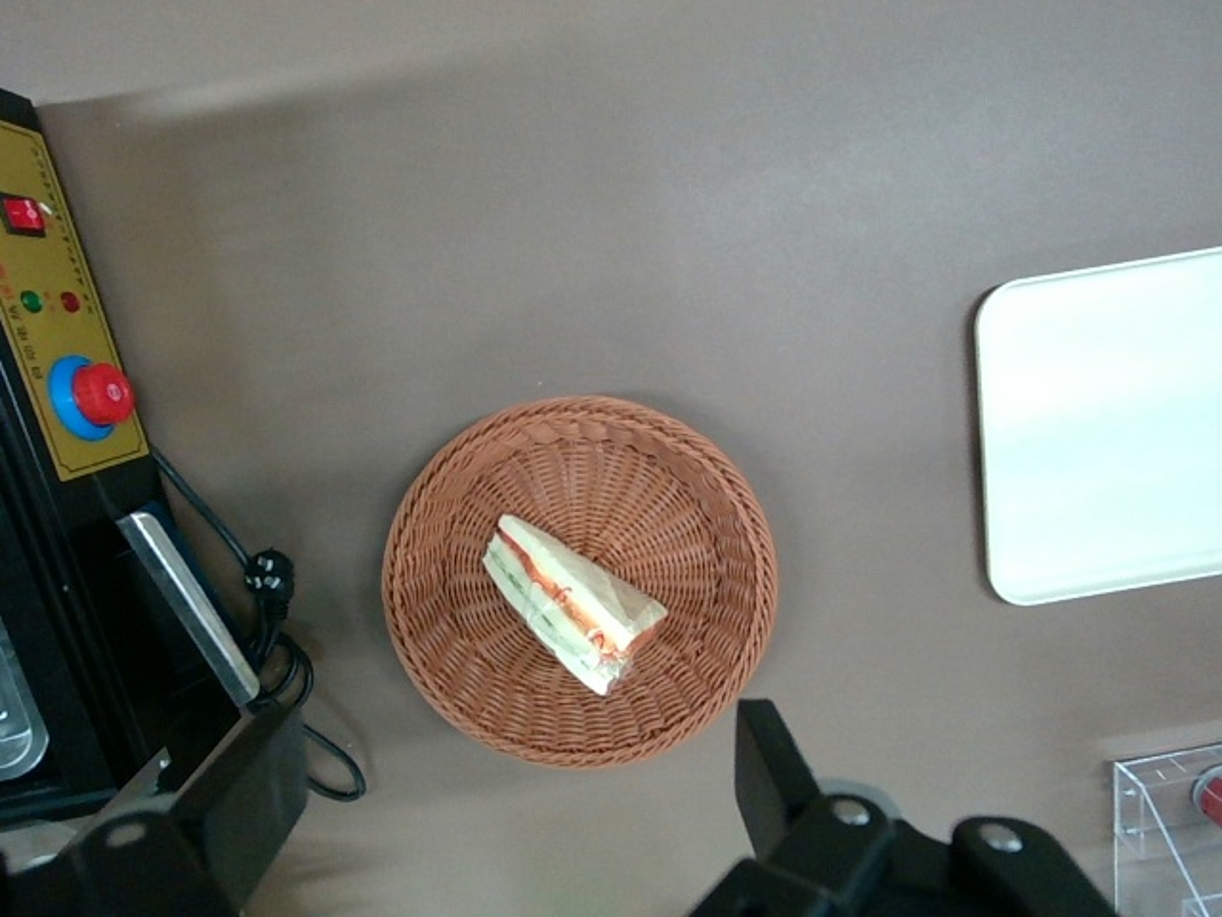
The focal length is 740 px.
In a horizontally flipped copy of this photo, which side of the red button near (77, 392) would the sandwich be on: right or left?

left

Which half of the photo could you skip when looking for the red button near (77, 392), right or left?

right

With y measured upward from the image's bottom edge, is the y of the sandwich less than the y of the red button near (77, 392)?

yes

